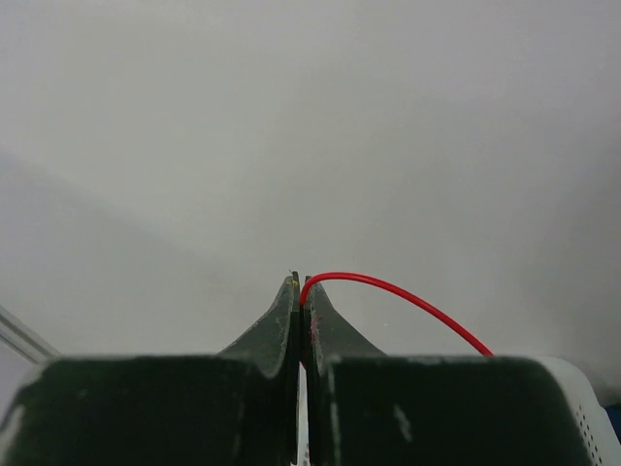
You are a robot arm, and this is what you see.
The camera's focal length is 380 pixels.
Comparing the surface at (224, 345) with the surface at (528, 325), the object at greater depth is the surface at (224, 345).
Seen from the camera, the surface at (514, 59) lies at a depth of 26.9 centimetres.
Seen from the camera, the surface at (423, 319) lies at a depth of 44.7 centimetres.
In terms of distance to the camera, between the surface at (249, 81) and the surface at (33, 247) the larger belongs to the surface at (33, 247).
Measured from the camera, the surface at (27, 210) is 46.6 centimetres away.
The distance from the surface at (33, 247) to the surface at (514, 59) is 58.9 centimetres.
